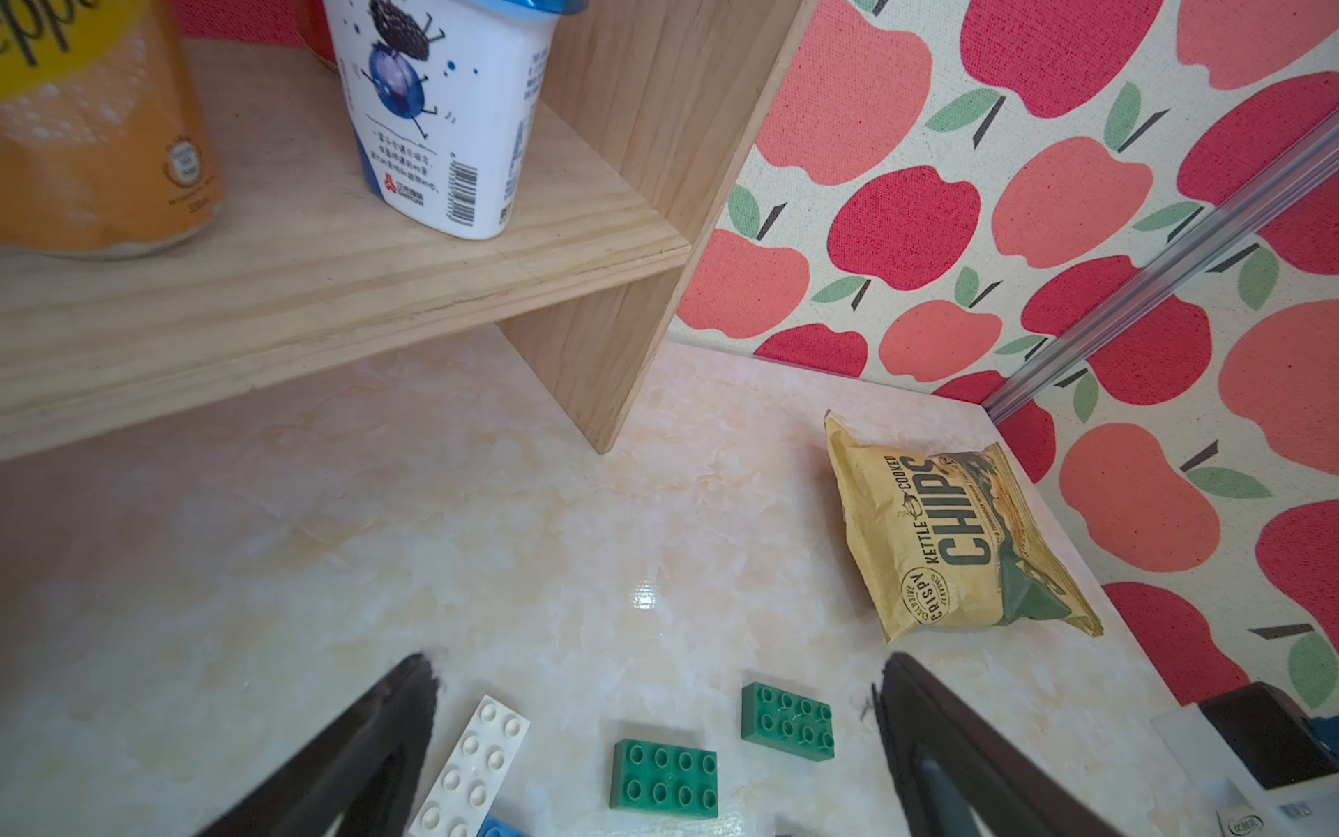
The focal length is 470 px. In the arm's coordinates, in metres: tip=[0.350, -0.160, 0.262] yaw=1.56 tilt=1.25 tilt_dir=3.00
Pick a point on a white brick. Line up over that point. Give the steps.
White brick: pixel (471, 768)
Where the gripper would land: (505, 806)
Error right in the image ≈ -0.023 m
Error up in the image ≈ 0.013 m
Image right, in the arm's axes = (cos(yaw), sin(yaw)) = (cos(1.56), sin(1.56)) = (0.011, 1.000)
Image up, in the arm's axes = (-sin(yaw), cos(yaw)) = (-1.000, 0.011)
Move = error right × image right + error up × image up = -0.023 × (0.011, 1.000) + 0.013 × (-1.000, 0.011) = (-0.013, -0.023) m
Goal = tip + move = (0.350, -0.160) + (-0.013, -0.023) = (0.337, -0.183) m
Distance to move = √((-0.013)² + (-0.023)²) = 0.026 m
Lined up to begin with (within 0.02 m)? 0.026 ≥ 0.02, so no
